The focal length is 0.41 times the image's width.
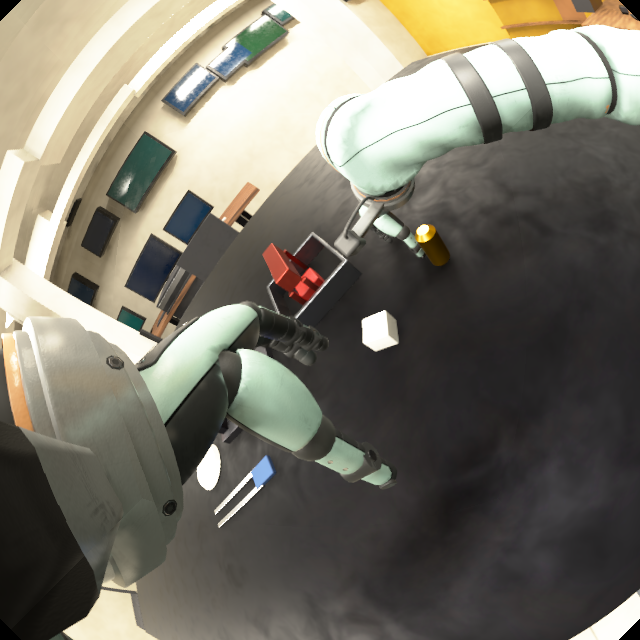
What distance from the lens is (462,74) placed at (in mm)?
91

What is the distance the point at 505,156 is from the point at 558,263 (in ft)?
0.728

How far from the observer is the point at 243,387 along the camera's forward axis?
7.3 centimetres

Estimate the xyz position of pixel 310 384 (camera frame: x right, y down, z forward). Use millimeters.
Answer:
(-14, 94, 377)

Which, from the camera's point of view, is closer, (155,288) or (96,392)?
(96,392)

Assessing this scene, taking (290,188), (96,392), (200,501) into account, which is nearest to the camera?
(96,392)

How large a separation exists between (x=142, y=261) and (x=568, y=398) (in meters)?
3.531

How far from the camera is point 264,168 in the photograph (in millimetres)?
4073

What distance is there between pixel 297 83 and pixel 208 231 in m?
3.849

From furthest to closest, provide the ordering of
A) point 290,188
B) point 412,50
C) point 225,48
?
point 412,50 > point 225,48 > point 290,188

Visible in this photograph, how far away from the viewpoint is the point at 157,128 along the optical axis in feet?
9.748

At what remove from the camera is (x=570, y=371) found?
0.151 meters

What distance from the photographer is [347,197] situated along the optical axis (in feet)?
1.837

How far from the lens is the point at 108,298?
13.682ft

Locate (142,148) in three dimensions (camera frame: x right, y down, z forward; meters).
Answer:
(-2.828, -2.733, 2.898)

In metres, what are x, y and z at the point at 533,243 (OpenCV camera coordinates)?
(0.239, -0.086, 0.219)

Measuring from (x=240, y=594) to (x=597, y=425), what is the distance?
20.91 inches

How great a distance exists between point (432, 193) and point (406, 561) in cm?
49.2

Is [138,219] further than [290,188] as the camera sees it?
Yes

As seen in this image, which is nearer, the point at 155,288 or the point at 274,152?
the point at 155,288

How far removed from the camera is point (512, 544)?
0.117 metres

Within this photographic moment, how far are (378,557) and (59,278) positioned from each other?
6380 mm

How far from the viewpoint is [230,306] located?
0.106 m
